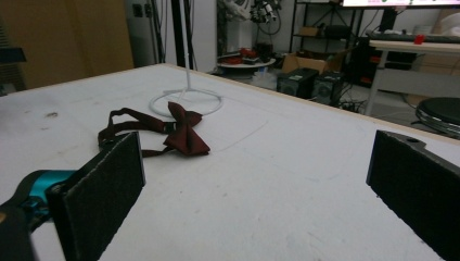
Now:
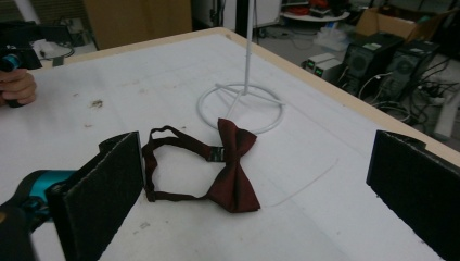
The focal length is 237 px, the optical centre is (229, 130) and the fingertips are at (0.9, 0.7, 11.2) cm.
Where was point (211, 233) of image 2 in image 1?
[171, 171]
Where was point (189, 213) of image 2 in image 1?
[151, 164]
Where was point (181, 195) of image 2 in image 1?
[143, 151]
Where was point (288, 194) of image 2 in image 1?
[231, 143]
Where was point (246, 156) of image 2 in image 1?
[195, 126]
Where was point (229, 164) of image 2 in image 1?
[181, 126]
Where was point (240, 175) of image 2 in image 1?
[190, 132]
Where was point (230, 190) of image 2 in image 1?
[184, 140]
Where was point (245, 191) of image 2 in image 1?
[196, 140]
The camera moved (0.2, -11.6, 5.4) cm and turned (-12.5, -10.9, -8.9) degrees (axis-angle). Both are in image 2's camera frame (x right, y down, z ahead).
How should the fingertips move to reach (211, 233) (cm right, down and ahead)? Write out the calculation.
Match in image 1: (171, 171)
Lens distortion: small
Without the rotation = (171, 171) rotated by (12.5, 10.9, 8.9) degrees = (216, 113)
Disparity in y = 113 - 233 = -120 px
Pixels from centre = 113 - 130 = -17 px
Depth = (focal length * move down - pixels from centre * move ahead) / disparity = (237 * (-11.6) - (-17) * 5.4) / (-120) = (-2749.2 - (-91.8)) / (-120) = -2657.4 / (-120) = 22.1 cm
Right of the camera = (x - centre x) * depth / focal length = (211 - 229) * 22.1 / 237 = -1.7 cm
Down from the camera = (y - centre y) * depth / focal length = (233 - 130) * 22.1 / 237 = 9.6 cm
From the fingertips = (right, down, depth) - fingertips = (-1.7, 9.6, 22.1) - (0.9, 0.7, 11.2) = (-2.6, 8.9, 10.9) cm
Between the fingers? no
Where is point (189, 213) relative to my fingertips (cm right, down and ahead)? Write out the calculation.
Match in image 1: (151, 164)
Lens distortion: small
Without the rotation = (151, 164) rotated by (12.5, 10.9, 8.9) degrees = (199, 103)
Disparity in y = 103 - 213 = -110 px
Pixels from centre = 103 - 130 = -27 px
Depth = (focal length * move down - pixels from centre * move ahead) / disparity = (237 * (-11.6) - (-27) * 5.4) / (-110) = (-2749.2 - (-145.8)) / (-110) = -2603.4 / (-110) = 23.7 cm
Right of the camera = (x - centre x) * depth / focal length = (189 - 229) * 23.7 / 237 = -4.0 cm
Down from the camera = (y - centre y) * depth / focal length = (213 - 130) * 23.7 / 237 = 8.3 cm
From the fingertips = (right, down, depth) - fingertips = (-4.0, 8.3, 23.7) - (0.9, 0.7, 11.2) = (-4.9, 7.6, 12.5) cm
Between the fingers? no
